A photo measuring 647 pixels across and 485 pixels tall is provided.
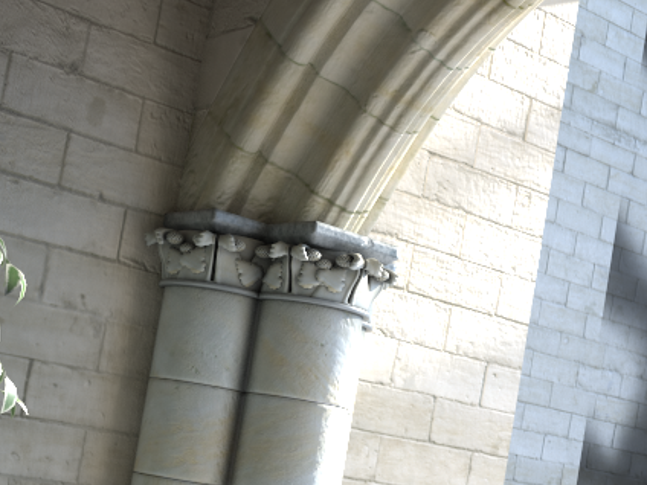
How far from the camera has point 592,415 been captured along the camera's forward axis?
15.1 feet

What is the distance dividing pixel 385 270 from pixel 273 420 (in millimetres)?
464

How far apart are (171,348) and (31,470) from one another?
1.43 ft

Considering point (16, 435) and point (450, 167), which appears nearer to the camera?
point (16, 435)

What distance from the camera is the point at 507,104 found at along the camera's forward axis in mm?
4120

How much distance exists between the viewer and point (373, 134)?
316cm

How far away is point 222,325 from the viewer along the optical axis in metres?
3.18

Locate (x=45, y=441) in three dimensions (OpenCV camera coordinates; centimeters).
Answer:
(-65, 46, 311)

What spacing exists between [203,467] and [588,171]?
15.0 ft

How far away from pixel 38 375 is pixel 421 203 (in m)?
1.29

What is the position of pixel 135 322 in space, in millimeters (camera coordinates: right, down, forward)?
(-459, 195, 3280)

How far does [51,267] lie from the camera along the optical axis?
124 inches

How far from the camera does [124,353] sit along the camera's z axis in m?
3.26

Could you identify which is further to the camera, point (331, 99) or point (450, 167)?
point (450, 167)

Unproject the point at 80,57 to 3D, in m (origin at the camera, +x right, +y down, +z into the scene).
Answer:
(-0.57, -0.43, 3.22)

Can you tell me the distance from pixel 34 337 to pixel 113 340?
211 millimetres

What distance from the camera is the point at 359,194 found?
127 inches

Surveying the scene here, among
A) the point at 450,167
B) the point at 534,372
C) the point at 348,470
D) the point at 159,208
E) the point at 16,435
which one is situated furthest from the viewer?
the point at 534,372

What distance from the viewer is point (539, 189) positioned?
4.20m

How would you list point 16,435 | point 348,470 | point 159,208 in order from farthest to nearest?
point 348,470 > point 159,208 > point 16,435

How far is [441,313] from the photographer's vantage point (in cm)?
393

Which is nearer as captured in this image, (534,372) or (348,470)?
(348,470)

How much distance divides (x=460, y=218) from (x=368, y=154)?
2.84ft
